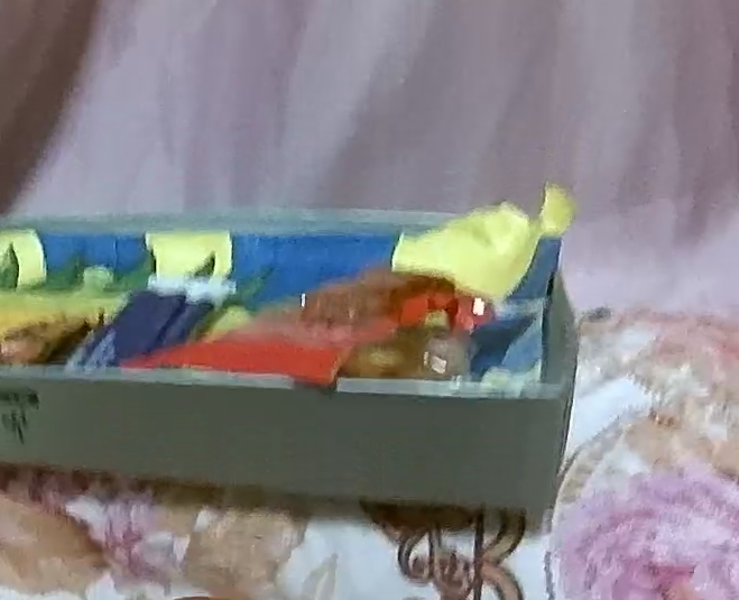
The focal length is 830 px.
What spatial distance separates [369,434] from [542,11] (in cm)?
40.0

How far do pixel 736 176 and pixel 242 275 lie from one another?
0.38 m

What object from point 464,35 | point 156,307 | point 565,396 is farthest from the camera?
point 464,35

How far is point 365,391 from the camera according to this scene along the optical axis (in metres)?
0.22

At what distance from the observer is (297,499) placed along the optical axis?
258 mm

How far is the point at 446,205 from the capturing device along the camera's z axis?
0.58 m

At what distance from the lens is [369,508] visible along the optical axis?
255 millimetres

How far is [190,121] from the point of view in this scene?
589mm

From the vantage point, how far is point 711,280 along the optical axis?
0.59 meters

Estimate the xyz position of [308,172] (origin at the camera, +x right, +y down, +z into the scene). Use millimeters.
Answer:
(-40, -89, 572)

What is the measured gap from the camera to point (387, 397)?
22.0 cm

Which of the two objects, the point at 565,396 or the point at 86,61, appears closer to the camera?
the point at 565,396

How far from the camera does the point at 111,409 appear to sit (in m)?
0.23

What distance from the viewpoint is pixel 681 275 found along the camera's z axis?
59.1 centimetres

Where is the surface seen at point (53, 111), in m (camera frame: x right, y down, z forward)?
(-0.235, -0.152, 0.597)

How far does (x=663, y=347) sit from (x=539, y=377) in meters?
0.07

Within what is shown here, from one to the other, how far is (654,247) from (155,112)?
1.241ft

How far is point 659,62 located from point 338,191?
25.0 centimetres

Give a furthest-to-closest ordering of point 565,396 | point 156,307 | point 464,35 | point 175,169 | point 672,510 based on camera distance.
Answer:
1. point 175,169
2. point 464,35
3. point 156,307
4. point 672,510
5. point 565,396

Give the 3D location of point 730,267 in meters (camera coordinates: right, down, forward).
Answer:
(0.272, -0.034, 0.585)

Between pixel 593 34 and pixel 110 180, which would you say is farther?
pixel 110 180

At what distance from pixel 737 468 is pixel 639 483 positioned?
3.8 centimetres

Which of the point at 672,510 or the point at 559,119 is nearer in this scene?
the point at 672,510
